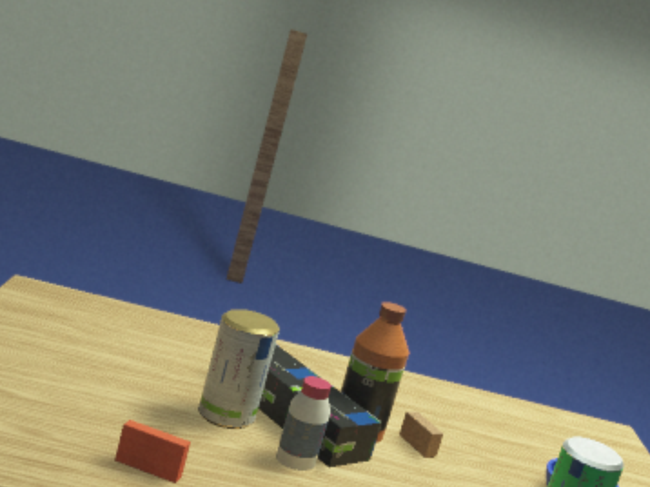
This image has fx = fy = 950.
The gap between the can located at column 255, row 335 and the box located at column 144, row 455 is 12.8 centimetres.
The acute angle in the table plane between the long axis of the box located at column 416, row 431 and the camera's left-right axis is 60 degrees.
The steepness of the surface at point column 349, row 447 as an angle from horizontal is 90 degrees.
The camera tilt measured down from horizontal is 14 degrees.
